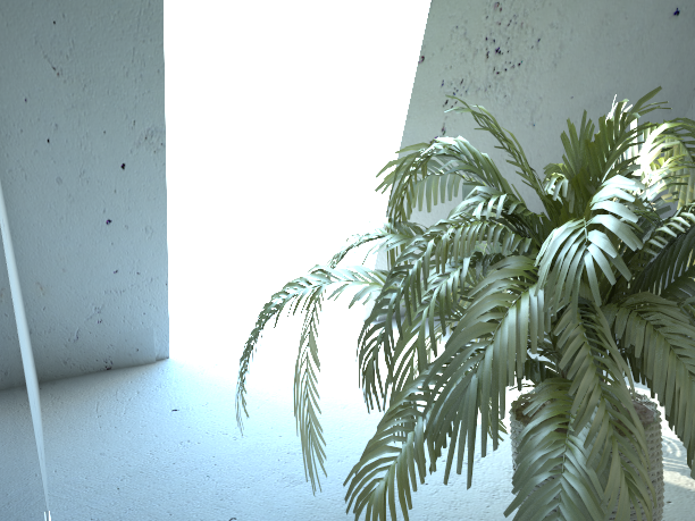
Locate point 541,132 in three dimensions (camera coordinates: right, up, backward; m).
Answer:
(0.56, 0.38, -2.98)

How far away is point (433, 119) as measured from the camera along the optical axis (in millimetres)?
2789

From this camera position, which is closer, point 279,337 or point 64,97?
point 64,97

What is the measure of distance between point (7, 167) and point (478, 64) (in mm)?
1249

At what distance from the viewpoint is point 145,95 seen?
2393 mm

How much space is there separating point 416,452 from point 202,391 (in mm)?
1467

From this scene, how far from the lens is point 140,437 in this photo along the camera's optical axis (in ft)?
8.77

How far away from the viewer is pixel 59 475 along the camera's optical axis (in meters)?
2.49

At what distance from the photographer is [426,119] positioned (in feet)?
9.12

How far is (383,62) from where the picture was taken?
9.31 feet

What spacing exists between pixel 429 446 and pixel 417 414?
0.08 metres

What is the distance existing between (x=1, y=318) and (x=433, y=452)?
2.28ft

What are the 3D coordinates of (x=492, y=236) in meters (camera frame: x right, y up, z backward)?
(0.25, 0.04, -1.75)

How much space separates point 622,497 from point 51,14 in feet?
4.93

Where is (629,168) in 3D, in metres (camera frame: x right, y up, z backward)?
(0.45, 0.15, -1.66)

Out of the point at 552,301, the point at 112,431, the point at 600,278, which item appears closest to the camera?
the point at 552,301

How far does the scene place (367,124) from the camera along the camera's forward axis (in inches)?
120

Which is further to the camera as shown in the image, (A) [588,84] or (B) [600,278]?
(A) [588,84]

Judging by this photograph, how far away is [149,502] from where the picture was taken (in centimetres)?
233

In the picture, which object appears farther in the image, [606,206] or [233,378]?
[233,378]

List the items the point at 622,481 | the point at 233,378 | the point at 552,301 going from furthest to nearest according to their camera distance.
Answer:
1. the point at 233,378
2. the point at 552,301
3. the point at 622,481

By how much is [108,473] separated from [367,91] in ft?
4.35

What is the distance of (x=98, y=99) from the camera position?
2.35 meters
